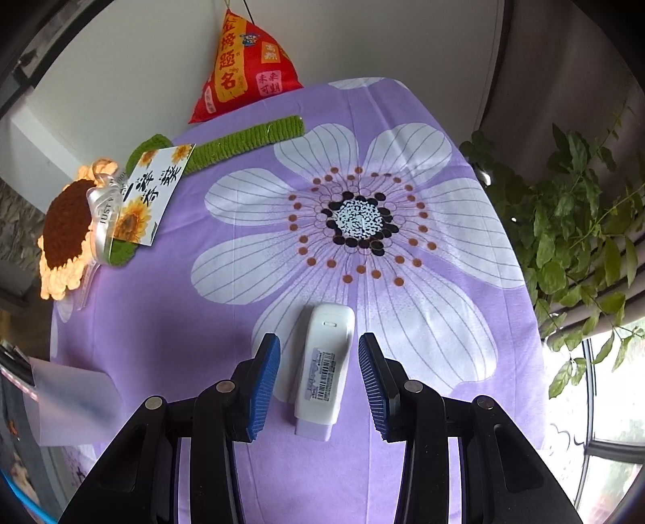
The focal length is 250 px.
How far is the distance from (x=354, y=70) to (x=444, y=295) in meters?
0.492

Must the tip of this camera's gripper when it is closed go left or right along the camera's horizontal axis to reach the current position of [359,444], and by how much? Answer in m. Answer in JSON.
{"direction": "right", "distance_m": 0.022}

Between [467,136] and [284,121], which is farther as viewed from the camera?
[467,136]

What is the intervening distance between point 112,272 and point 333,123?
0.916 ft

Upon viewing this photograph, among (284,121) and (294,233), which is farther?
(284,121)

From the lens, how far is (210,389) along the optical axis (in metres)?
0.074

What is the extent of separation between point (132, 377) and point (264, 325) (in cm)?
14.1

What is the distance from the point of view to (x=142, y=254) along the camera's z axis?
198 mm

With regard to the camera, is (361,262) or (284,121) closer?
(361,262)

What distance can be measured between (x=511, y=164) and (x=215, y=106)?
2.412 ft

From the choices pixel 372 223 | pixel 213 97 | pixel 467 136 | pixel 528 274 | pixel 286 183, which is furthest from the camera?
pixel 467 136

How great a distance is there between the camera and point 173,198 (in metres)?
0.213

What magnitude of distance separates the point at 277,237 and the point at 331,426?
130 millimetres

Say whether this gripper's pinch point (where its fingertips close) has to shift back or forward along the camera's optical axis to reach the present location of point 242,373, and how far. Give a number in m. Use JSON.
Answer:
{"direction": "back", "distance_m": 0.041}

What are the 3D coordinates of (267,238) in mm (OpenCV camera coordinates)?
(-38, -27, 177)

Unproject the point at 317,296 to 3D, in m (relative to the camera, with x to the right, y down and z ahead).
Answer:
(-0.002, 0.013, 0.156)

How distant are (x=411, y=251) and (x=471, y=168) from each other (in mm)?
102

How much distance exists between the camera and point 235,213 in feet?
0.625

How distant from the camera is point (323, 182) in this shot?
0.606 feet

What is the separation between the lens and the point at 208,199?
20.3 centimetres

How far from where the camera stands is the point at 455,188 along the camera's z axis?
0.163 meters

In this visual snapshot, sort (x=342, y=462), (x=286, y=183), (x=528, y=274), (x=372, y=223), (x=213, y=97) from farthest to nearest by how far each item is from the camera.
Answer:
(x=528, y=274) → (x=213, y=97) → (x=286, y=183) → (x=372, y=223) → (x=342, y=462)

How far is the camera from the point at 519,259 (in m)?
0.328

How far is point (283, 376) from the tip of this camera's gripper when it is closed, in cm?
3.6

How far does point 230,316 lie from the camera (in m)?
0.161

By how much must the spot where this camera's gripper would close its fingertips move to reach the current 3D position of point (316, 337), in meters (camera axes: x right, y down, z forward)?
(-0.003, -0.004, -0.001)

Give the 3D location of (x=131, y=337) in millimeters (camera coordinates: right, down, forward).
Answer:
(-170, 56, 171)
